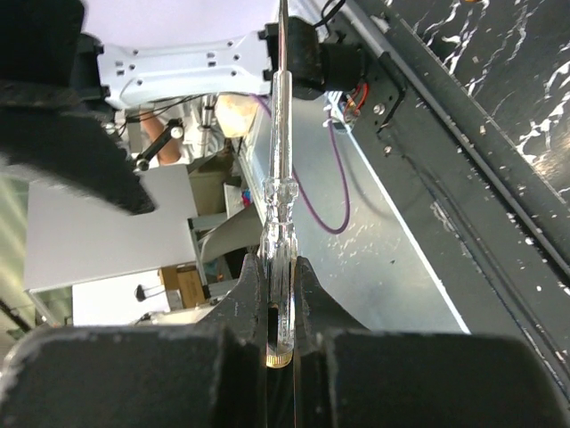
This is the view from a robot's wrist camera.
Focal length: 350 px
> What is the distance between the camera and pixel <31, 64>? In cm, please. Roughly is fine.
approx. 14cm
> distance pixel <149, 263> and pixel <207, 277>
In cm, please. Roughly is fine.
approx. 38cm
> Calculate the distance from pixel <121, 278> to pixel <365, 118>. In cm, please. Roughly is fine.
approx. 237cm
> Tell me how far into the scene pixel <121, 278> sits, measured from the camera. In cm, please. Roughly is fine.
approx. 241cm
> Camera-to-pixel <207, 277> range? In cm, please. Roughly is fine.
approx. 225cm
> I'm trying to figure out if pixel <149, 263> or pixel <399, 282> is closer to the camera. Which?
pixel <399, 282>
